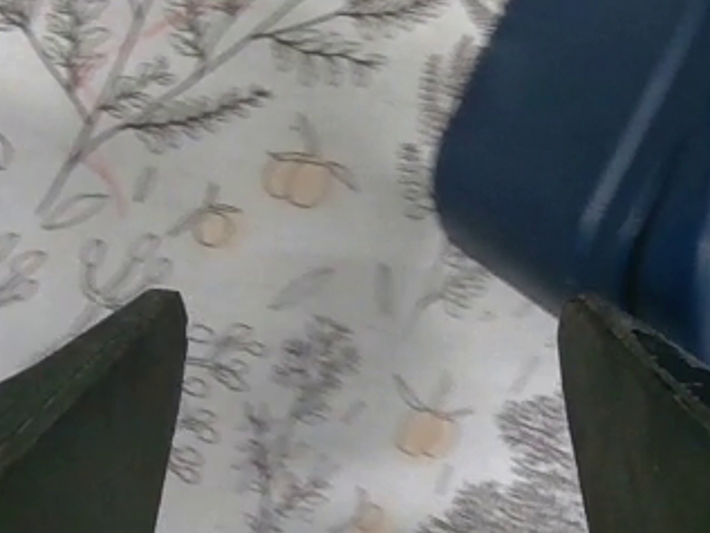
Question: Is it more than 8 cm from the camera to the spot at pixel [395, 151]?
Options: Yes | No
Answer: Yes

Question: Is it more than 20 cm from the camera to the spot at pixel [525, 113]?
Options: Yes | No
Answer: No

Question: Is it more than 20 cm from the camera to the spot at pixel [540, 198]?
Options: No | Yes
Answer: No

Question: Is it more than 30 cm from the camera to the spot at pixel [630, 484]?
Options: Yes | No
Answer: No

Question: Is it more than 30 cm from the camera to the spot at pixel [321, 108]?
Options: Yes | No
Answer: No

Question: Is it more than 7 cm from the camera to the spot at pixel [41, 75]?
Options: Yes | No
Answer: Yes

